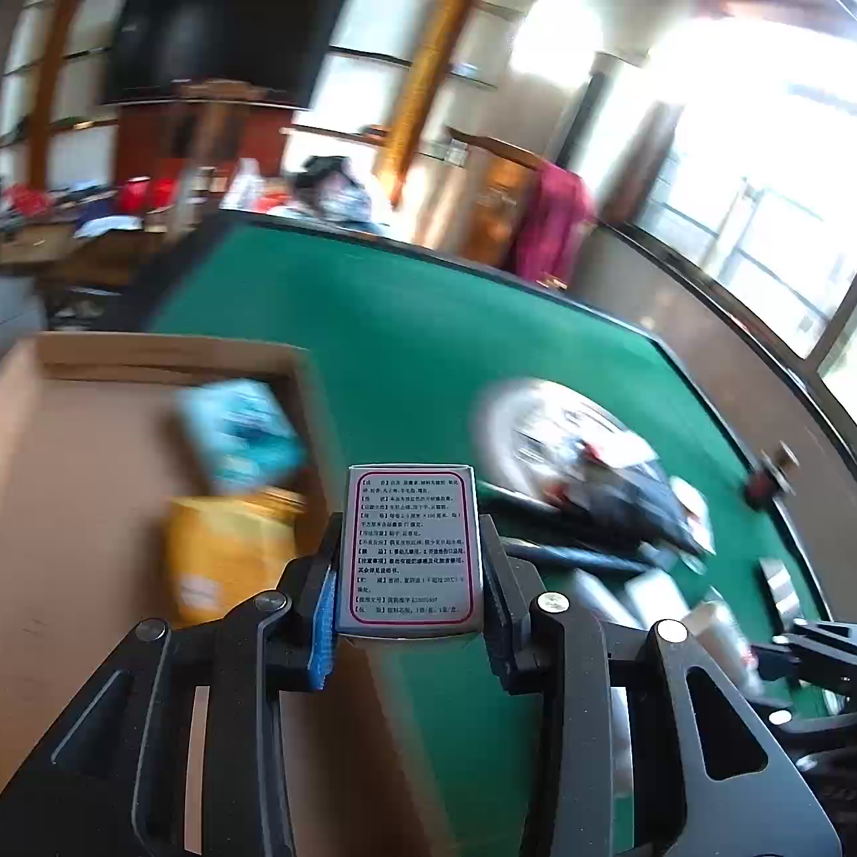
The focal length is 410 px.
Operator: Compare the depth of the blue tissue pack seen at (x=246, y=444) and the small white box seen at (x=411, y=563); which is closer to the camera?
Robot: the small white box
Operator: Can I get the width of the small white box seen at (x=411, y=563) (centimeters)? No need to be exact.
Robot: approx. 3 cm
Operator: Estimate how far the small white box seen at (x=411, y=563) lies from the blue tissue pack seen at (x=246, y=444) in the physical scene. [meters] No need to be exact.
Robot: approx. 0.15 m
